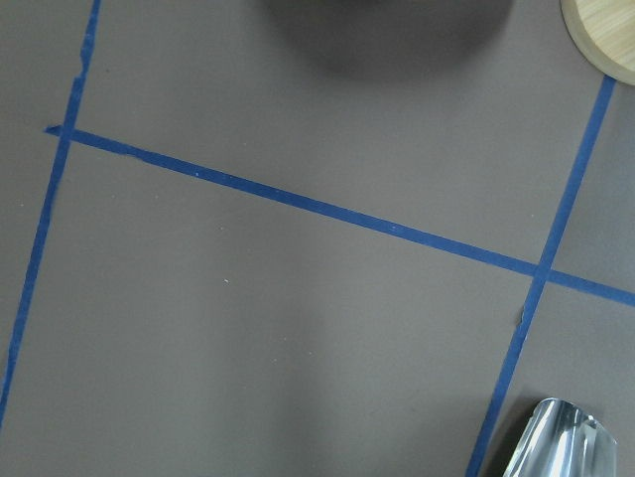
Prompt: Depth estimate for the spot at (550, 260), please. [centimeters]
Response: 36.2 centimeters.

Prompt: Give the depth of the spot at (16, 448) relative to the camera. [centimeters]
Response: 40.0 centimeters.

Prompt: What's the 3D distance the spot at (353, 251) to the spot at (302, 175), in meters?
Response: 0.074 meters.

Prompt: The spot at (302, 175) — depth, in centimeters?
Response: 36.7 centimeters.

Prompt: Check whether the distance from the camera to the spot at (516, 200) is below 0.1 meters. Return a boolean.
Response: False

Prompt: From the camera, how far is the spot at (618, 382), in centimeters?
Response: 36.7 centimeters.

